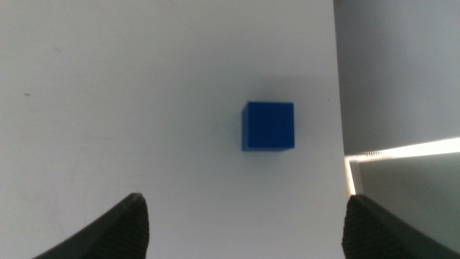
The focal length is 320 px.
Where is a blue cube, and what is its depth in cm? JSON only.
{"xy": [267, 125], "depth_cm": 33.3}
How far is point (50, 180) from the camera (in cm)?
35.7
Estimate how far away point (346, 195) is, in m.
0.38
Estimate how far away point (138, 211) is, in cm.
10.5
